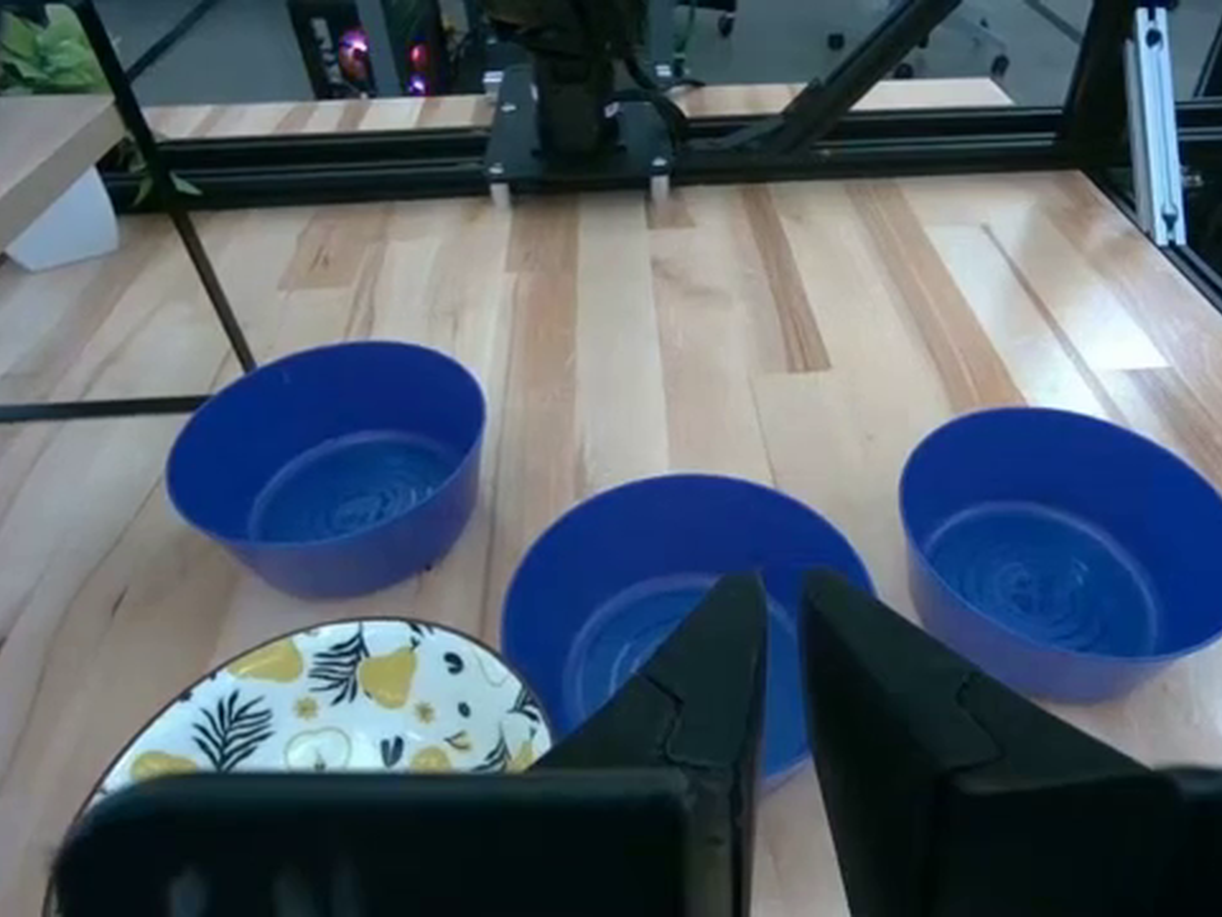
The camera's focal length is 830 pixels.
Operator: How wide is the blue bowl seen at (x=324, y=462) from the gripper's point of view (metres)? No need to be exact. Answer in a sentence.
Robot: The real-world width of the blue bowl seen at (x=324, y=462) is close to 0.12 metres.
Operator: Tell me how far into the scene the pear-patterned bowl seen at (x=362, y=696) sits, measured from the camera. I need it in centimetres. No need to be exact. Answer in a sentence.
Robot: Along the camera's viewing axis, the pear-patterned bowl seen at (x=362, y=696) is 26 centimetres out.
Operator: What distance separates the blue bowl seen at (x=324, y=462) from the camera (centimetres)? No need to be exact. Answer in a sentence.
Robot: In this image, the depth of the blue bowl seen at (x=324, y=462) is roughly 39 centimetres.
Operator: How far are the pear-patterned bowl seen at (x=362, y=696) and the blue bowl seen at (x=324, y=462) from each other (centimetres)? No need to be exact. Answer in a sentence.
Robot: The distance from the pear-patterned bowl seen at (x=362, y=696) to the blue bowl seen at (x=324, y=462) is 16 centimetres.
